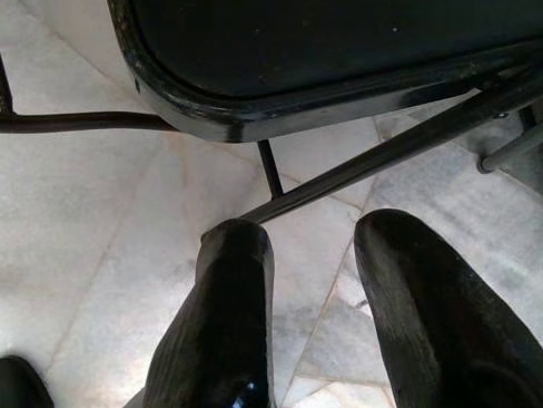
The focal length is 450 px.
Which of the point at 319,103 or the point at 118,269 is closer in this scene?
the point at 319,103

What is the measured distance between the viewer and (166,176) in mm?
651

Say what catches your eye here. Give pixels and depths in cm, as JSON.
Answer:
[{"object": "black chair", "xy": [356, 39], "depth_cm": 21.7}]

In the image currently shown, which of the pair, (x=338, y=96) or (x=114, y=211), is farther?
(x=114, y=211)

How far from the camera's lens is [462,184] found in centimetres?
72.3

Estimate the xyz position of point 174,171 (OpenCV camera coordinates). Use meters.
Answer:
(-0.143, -0.048, 0.653)

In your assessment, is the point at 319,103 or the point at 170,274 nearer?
the point at 319,103

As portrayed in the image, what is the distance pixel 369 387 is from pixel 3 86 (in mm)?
629

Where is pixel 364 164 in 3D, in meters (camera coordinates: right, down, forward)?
(0.080, -0.034, 0.387)

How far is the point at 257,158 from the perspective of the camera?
65.9cm

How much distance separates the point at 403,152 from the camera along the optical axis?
355 millimetres

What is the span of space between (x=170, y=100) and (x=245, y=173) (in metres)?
0.442

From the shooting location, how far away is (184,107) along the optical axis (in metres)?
0.213

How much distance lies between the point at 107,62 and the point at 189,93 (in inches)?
21.17

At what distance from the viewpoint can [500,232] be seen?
0.720 m

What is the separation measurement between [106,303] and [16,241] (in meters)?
0.157

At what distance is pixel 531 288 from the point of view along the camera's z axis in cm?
71.2

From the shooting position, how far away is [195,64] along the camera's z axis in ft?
0.697
